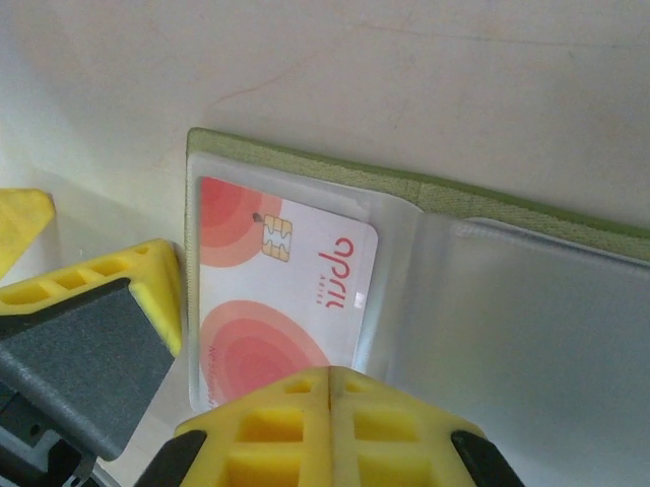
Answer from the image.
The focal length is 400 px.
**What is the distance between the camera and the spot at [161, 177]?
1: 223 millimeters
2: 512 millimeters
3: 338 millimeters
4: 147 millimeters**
4

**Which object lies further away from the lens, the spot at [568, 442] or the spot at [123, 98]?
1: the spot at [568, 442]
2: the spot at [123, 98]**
2

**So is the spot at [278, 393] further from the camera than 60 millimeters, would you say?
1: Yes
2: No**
1

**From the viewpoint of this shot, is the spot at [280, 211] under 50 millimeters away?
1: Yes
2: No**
2

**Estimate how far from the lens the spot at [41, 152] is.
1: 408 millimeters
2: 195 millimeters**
2

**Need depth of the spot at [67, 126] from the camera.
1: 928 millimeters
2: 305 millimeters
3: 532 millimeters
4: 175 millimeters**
4

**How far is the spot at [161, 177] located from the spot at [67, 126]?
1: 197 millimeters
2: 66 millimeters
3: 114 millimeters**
2

